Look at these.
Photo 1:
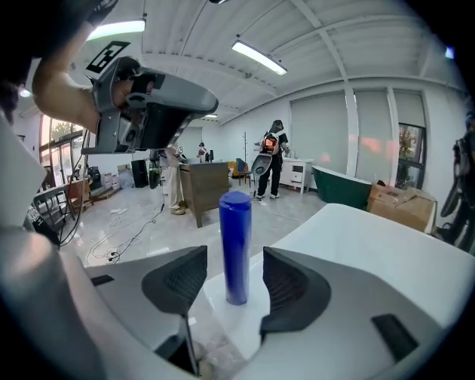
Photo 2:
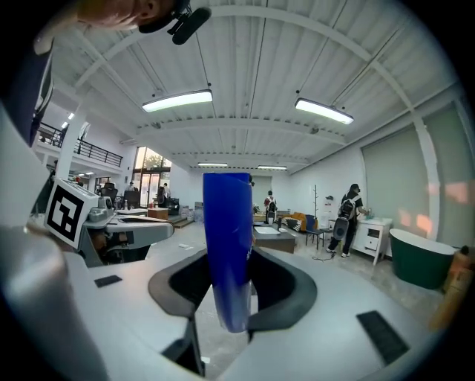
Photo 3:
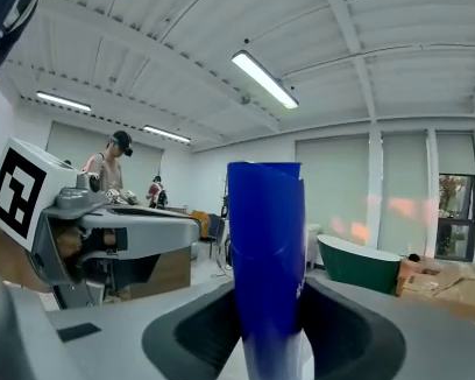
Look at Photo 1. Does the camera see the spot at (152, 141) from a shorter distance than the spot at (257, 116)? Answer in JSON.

{"result": true}

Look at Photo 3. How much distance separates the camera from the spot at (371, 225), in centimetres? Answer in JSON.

{"result_cm": 222.0}

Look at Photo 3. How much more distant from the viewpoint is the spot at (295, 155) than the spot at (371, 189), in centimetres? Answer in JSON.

{"result_cm": 120.1}

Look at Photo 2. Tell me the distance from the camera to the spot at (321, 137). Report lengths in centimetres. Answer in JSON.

{"result_cm": 207.2}

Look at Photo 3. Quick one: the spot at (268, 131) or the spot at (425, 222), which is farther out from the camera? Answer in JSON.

{"result": "spot at (268, 131)"}

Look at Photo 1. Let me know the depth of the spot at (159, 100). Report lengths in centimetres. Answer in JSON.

{"result_cm": 9.0}

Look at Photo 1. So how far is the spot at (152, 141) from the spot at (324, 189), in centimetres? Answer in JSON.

{"result_cm": 249.7}

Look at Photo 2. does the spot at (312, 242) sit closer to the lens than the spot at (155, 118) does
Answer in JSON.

{"result": false}

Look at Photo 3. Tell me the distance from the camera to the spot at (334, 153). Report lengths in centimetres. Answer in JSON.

{"result_cm": 291.2}

